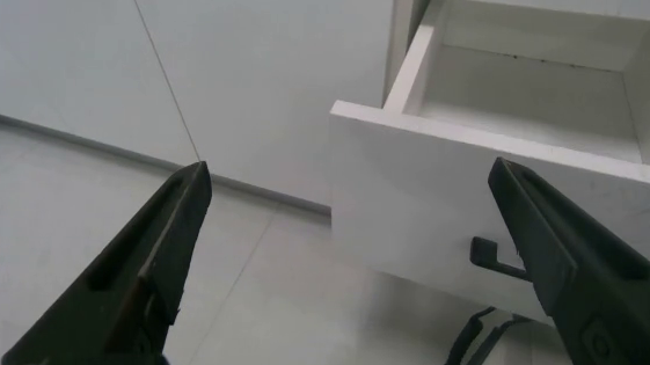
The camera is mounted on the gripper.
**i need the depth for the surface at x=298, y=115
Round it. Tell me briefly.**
Maybe 0.61 m.

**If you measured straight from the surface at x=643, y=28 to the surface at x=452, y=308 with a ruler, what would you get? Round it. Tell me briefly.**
Close to 0.52 m.

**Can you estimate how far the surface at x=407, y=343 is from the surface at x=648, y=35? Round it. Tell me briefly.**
Straight line: 0.59 m.

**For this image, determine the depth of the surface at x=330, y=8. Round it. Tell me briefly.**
Somewhere near 0.46 m.

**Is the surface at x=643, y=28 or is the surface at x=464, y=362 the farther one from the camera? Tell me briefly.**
That would be the surface at x=464, y=362.

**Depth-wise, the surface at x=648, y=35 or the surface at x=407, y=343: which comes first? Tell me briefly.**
The surface at x=648, y=35.

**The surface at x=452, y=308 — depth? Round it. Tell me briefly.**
Approximately 0.71 m.

